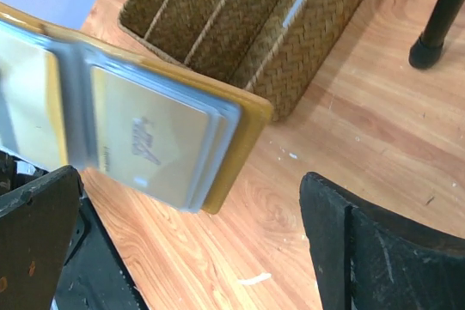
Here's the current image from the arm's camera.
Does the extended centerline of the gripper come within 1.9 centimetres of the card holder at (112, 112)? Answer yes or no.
no
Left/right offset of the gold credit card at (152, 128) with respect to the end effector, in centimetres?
left 1.7
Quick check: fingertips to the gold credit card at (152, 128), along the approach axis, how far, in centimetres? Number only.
2.8
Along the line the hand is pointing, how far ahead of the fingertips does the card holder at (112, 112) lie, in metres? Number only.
0.034
